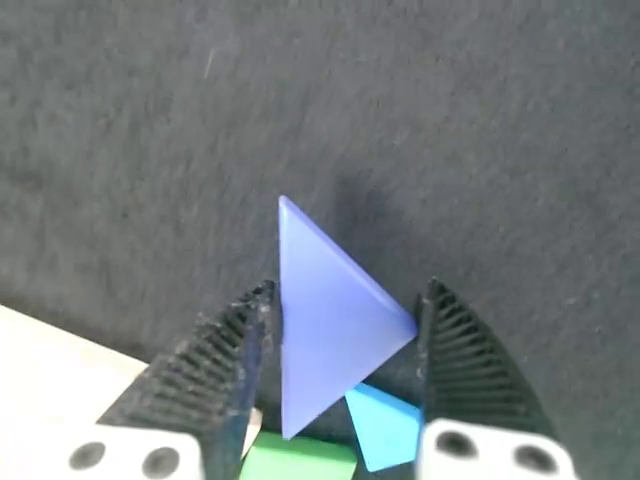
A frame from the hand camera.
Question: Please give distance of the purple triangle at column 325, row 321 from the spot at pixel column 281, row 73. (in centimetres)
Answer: roughly 6.7 cm

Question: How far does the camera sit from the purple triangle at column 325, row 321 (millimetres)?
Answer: roughly 118 mm

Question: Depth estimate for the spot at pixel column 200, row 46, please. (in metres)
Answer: roughly 0.119 m

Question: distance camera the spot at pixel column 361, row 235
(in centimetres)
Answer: roughly 13.6 cm

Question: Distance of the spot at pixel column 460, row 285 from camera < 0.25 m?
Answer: yes

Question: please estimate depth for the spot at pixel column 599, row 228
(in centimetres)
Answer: roughly 13.8 cm

